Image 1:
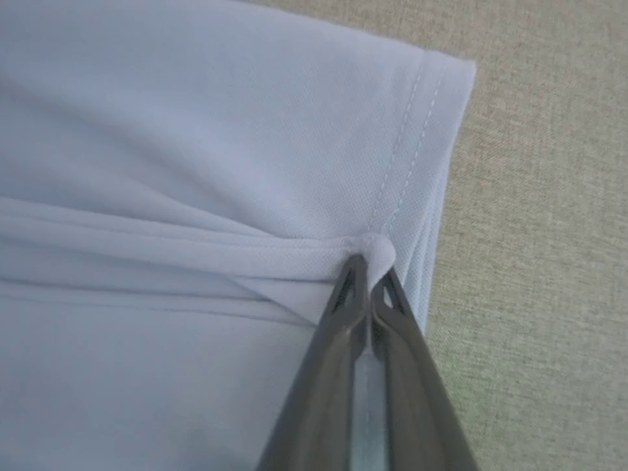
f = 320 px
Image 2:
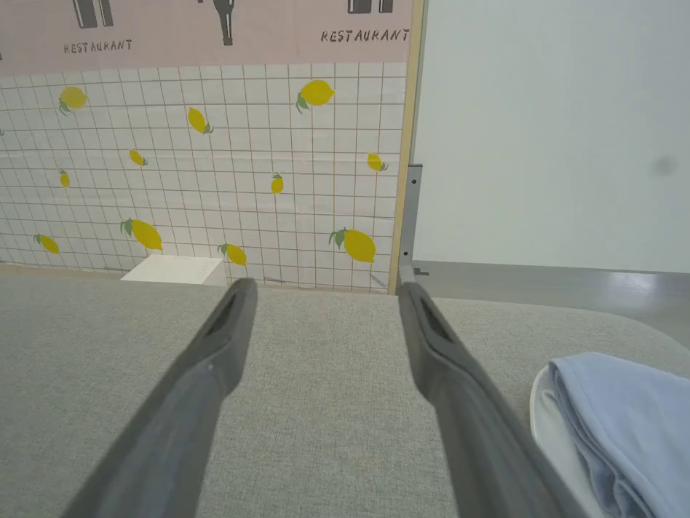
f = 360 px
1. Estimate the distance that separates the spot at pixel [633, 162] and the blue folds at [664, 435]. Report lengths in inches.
Around 37.3 inches.
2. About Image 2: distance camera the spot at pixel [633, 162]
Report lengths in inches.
Around 36.8 inches.
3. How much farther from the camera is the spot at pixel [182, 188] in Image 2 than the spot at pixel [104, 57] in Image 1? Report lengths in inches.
30.7 inches.
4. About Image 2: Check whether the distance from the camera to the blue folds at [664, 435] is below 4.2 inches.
No.
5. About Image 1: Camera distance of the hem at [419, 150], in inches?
Around 4.1 inches.
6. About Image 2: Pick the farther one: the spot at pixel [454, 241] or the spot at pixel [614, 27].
The spot at pixel [454, 241].
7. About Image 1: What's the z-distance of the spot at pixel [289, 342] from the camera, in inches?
Around 4.0 inches.
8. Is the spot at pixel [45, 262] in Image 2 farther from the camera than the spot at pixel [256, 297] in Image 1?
Yes.
